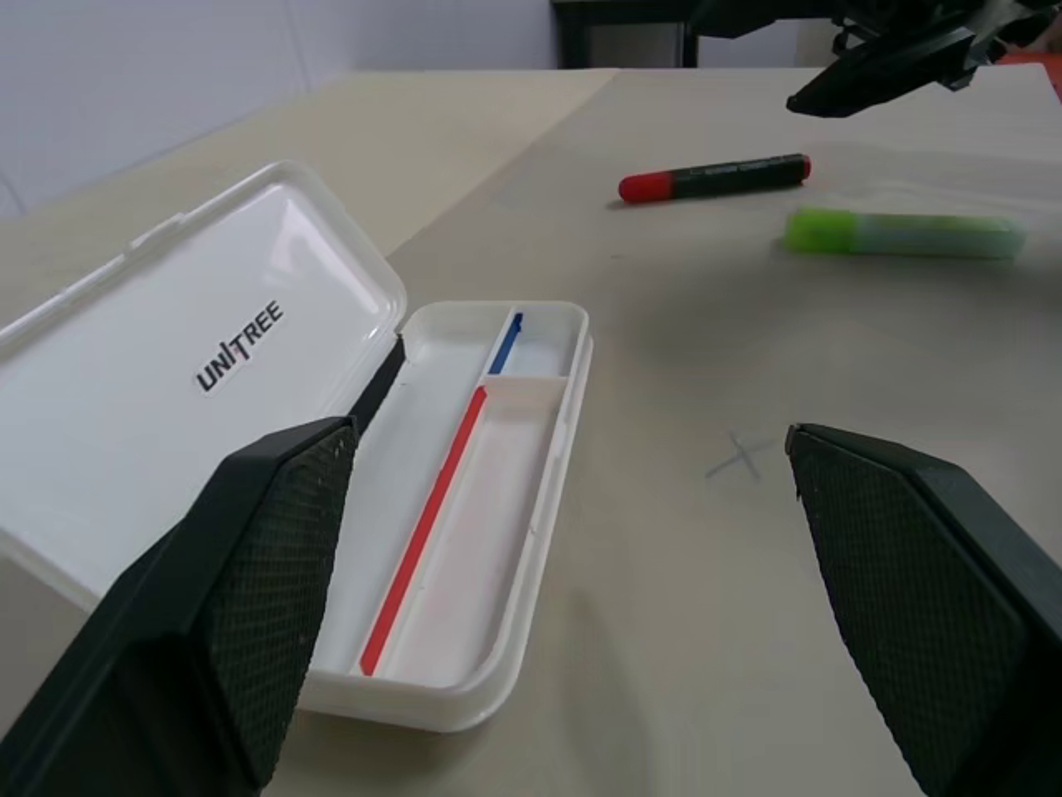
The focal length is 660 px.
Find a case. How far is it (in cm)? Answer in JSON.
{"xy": [556, 356], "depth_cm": 28.8}
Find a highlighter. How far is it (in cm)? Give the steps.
Location: (905, 233)
Edges: (902, 255), (904, 214)
Apparent size = √((904 - 902)² + (255 - 214)²) = 41 px
Actual size ≈ 2.2 cm
Distance from the camera = focal length · actual size / apparent size = 660 · 2.2 / 41 = 35.4 cm
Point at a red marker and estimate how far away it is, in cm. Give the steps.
Location: (714, 175)
Edges: (619, 192), (810, 168)
Apparent size = √((810 - 619)² + (192 - 168)²) = 193 px
Actual size ≈ 12.6 cm
Distance from the camera = focal length · actual size / apparent size = 660 · 12.6 / 193 = 43.1 cm
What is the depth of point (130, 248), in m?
0.18
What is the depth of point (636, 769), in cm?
15.5
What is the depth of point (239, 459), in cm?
7.7
